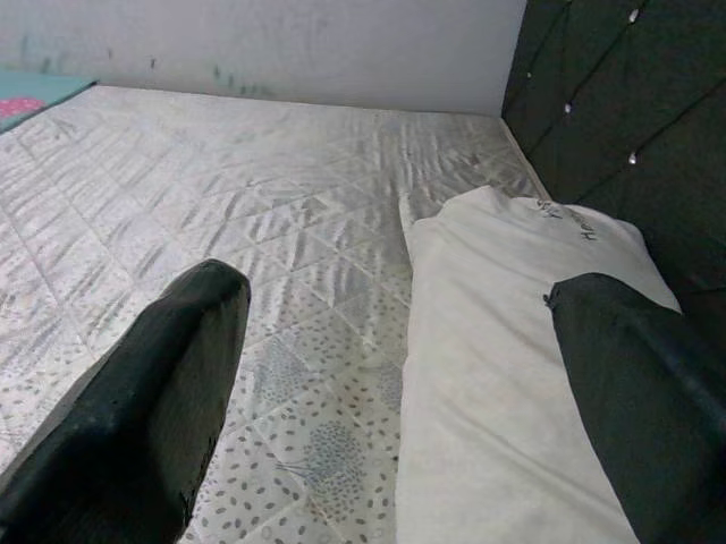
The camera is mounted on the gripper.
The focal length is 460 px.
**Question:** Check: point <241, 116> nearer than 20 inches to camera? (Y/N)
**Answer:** N

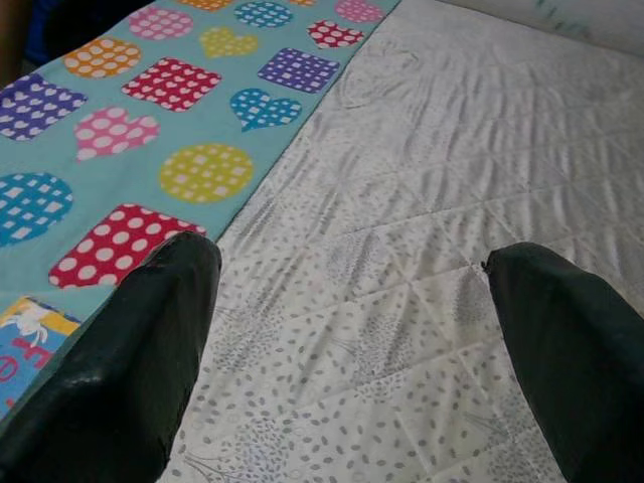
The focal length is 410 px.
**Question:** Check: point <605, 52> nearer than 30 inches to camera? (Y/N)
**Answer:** N

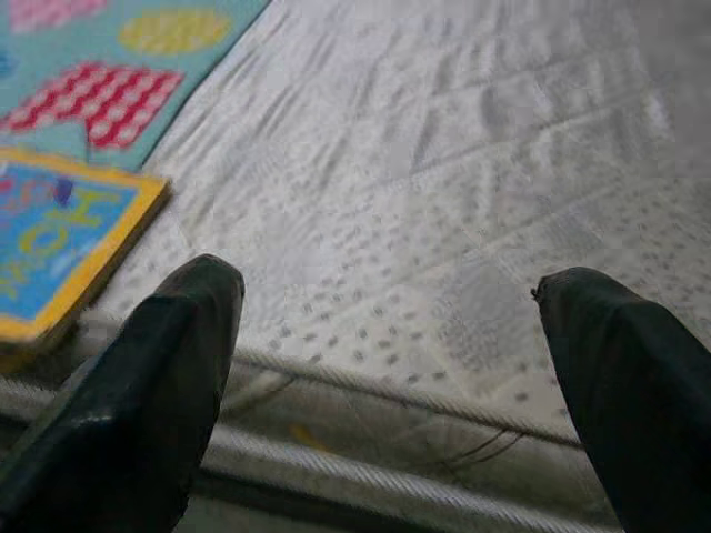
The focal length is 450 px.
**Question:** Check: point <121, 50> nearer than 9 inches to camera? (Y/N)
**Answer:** N

